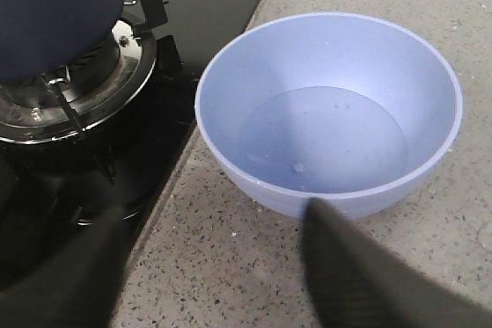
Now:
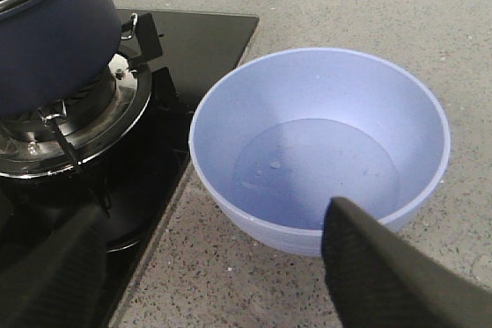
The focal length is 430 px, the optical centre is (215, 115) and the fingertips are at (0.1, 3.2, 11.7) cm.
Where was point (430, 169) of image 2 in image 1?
[439, 137]
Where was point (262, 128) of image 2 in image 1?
[269, 95]
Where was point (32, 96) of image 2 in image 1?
[33, 61]
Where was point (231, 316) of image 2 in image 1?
[234, 279]
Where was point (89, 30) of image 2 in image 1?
out of view
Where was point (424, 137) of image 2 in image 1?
[435, 105]
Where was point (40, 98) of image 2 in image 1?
[42, 64]
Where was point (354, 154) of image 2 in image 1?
[361, 122]
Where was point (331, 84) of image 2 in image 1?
[340, 51]
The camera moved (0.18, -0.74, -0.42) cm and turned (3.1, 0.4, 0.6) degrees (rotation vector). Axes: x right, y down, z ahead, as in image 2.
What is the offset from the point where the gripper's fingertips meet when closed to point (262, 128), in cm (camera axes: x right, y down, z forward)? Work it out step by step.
Same point in image 1: (269, 95)
Lens distortion: small
Without the rotation = (269, 95) rotated by (-3.1, -0.4, -0.6) degrees = (266, 118)
Disparity in y = 118 - 128 = -10 px
Pixels from centre = 118 - 115 = 3 px
Depth = (focal length × move down - pixels from centre × move ahead) / disparity = (430 × (-0.74) - 3 × (-0.42)) / (-10) = (-318.2 - (-1.26)) / (-10) = -316.94 / (-10) = 31.7 cm
Right of the camera = (x - centre x) × depth / focal length = (262 - 215) × 31.7 / 430 = 3.5 cm
Down from the camera = (y - centre y) × depth / focal length = (128 - 115) × 31.7 / 430 = 1.0 cm
Offset = (right, down, depth) - fingertips = (3.5, 1.0, 31.7) - (0.1, 3.2, 11.7) = (3.4, -2.2, 20.0) cm
Between the fingers? no
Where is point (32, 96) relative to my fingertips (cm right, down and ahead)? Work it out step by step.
Same point in image 1: (33, 61)
Lens distortion: small, but there's too little parallax to triangulate reliably
Depth ≈ 30.7 cm
Right of the camera = (x - centre x) × depth / focal length = (32 - 215) × 30.7 / 430 = -13.1 cm
Down from the camera = (y - centre y) × depth / focal length = (96 - 115) × 30.7 / 430 = -1.4 cm
Offset = (right, down, depth) - fingertips = (-13.1, -1.4, 30.7) - (0.1, 3.2, 11.7) = (-13.2, -4.6, 19.0) cm
Between the fingers? no
